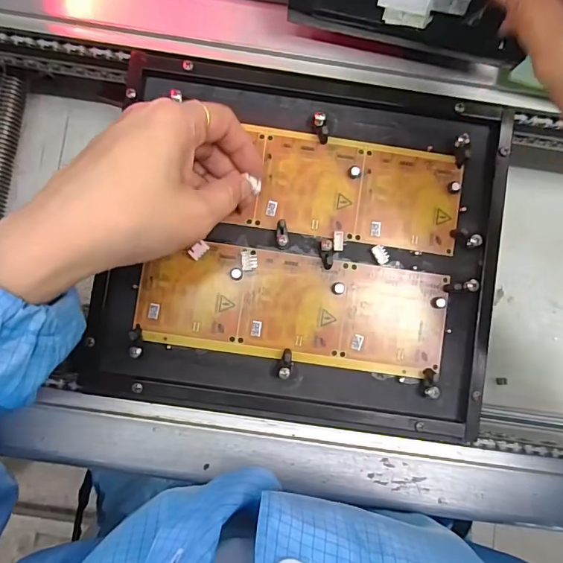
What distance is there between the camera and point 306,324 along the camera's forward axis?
0.310 meters

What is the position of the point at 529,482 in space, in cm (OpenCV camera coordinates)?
(16.9, 13.7, 30.2)

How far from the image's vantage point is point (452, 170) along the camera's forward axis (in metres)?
0.317

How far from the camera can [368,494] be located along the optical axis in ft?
0.975

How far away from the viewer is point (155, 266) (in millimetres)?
310

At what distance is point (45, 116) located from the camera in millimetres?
414

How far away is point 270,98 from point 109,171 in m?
0.163

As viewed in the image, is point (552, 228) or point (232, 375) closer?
point (232, 375)

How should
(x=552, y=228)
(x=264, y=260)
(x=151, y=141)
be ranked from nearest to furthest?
(x=151, y=141)
(x=264, y=260)
(x=552, y=228)

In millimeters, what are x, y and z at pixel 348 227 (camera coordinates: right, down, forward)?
(48, -38, 313)

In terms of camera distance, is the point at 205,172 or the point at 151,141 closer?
the point at 151,141

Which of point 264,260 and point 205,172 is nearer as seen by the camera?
point 205,172

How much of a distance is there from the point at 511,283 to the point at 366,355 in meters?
0.200

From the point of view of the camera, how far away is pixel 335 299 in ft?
1.018

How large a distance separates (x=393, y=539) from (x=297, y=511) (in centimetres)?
4.8

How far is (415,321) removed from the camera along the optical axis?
0.312m

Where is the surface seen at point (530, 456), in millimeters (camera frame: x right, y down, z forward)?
(175, 123, 312)

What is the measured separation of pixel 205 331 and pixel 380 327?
0.122 metres

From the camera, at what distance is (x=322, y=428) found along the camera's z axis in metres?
0.305

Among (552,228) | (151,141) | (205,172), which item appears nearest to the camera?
(151,141)

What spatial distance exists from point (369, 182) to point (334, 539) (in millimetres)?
223

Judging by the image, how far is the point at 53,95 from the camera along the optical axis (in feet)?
1.347

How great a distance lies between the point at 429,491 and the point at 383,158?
0.232 meters
